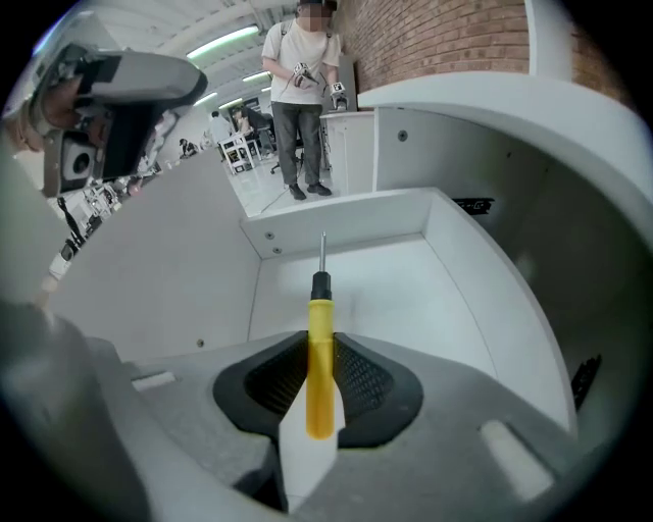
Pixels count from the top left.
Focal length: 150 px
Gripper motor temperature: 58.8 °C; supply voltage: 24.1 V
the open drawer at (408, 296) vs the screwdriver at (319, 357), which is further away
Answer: The open drawer.
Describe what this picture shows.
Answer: A fisheye view from a gripper shows a yellow and black tool held over an open white drawer, with a person standing in a bright room in the background.
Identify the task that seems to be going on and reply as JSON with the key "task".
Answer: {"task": "putting a screwdriver into a drawer or taking it out"}
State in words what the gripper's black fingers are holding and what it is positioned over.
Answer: The black fingers are holding a yellow-handled screwdriver over a white drawer.
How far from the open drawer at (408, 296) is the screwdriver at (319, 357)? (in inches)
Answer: 5.5 inches.
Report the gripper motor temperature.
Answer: The gripper motor temperature is 58.8 °C.
